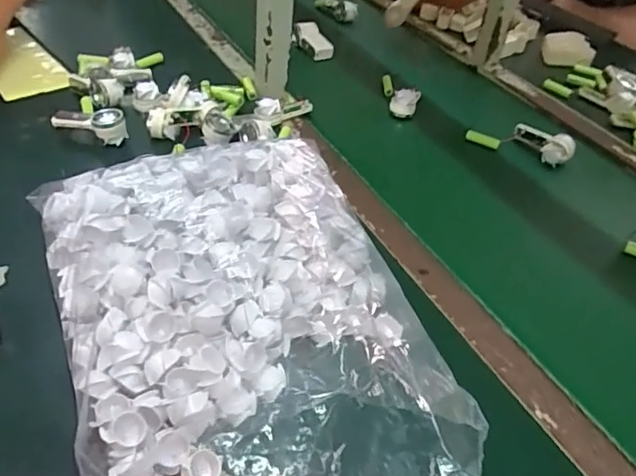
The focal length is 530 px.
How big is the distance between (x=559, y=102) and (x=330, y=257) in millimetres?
597

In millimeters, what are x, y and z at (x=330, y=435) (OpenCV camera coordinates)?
(10, 157, 422)

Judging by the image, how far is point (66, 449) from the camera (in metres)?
0.391

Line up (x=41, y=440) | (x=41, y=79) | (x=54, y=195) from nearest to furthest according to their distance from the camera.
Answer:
1. (x=41, y=440)
2. (x=54, y=195)
3. (x=41, y=79)

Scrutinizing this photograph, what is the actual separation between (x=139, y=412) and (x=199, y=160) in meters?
0.250

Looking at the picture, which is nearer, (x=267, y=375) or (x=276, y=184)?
(x=267, y=375)

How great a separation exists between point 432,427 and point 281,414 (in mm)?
124

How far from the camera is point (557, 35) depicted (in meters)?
1.015

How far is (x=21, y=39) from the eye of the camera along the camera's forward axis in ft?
2.976

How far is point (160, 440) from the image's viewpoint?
39.0 cm

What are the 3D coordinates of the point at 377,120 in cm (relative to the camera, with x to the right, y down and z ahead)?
(9.4, -18.5, 84.0)

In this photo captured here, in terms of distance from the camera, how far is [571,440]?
1.437 ft

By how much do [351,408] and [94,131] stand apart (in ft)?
1.528

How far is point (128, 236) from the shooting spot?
0.485m

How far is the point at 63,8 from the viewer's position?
3.551 ft

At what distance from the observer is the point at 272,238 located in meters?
0.498

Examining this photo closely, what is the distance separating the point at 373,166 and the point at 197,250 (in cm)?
45.7

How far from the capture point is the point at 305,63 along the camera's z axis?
0.955 m

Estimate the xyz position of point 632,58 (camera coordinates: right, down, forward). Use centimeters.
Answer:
(69.9, -40.0, 117.4)

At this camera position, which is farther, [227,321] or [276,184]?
[276,184]

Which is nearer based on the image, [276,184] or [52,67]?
[276,184]

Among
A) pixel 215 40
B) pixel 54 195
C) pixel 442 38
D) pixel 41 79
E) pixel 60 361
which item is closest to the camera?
pixel 60 361

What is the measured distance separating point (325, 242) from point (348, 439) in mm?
179
